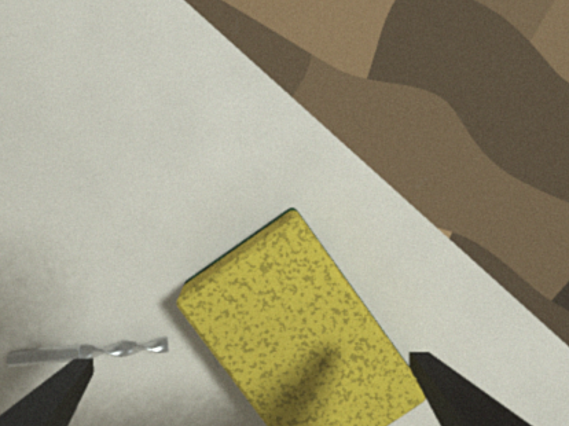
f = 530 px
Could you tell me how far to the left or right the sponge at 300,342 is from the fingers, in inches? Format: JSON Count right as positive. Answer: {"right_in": 0.8}
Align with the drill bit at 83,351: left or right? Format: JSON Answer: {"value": "left"}
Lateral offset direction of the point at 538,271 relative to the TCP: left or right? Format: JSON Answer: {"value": "right"}
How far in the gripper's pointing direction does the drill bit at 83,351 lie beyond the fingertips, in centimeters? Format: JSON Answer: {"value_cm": 7.1}
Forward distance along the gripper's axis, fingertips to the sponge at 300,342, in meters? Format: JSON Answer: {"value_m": 0.048}
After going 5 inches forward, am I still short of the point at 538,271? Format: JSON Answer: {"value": false}
